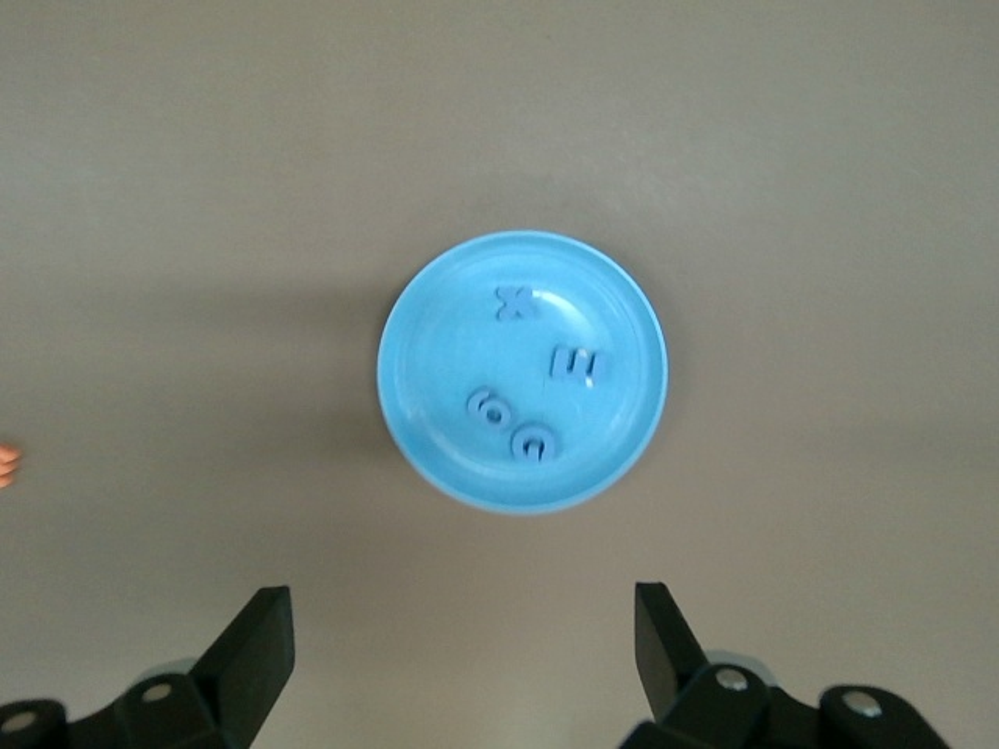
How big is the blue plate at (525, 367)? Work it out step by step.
Real size ≈ 19.6 cm
Edge pixels: (378, 372), (667, 372)
Apparent size = 667 − 378 = 289 px
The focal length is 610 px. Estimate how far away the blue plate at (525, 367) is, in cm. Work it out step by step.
Distance from the camera = focal length × real size ÷ apparent size = 610 × 19.6 ÷ 289 = 41.4 cm
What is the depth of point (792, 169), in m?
0.40
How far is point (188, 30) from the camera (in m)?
0.39
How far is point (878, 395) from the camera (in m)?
0.43
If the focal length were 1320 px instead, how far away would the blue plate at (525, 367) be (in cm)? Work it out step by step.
Distance from the camera = focal length × real size ÷ apparent size = 1320 × 19.6 ÷ 289 = 89.5 cm
